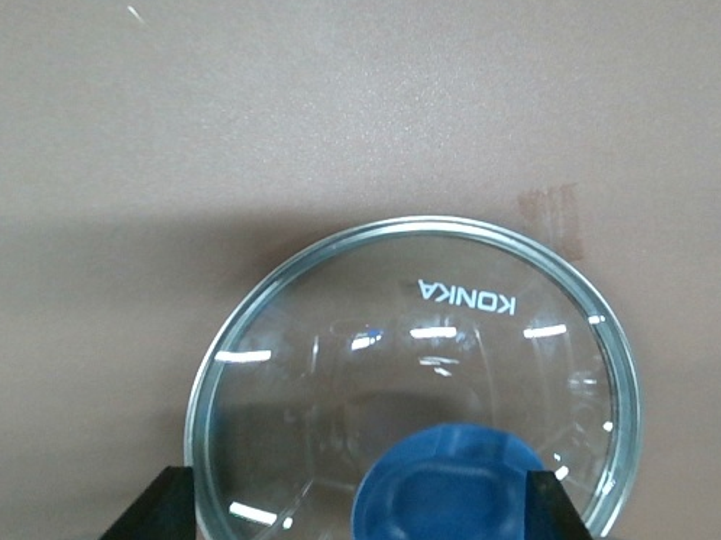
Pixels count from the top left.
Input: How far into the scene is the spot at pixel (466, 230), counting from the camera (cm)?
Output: roughly 20.6 centimeters
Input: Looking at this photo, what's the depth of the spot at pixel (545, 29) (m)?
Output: roughly 0.197 meters
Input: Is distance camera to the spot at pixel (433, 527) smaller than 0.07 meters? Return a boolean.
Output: false
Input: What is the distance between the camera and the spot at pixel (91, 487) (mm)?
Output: roughly 213 millimeters
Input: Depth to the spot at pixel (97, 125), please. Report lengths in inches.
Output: roughly 7.6 inches
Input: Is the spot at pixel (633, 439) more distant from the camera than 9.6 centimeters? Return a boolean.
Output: true
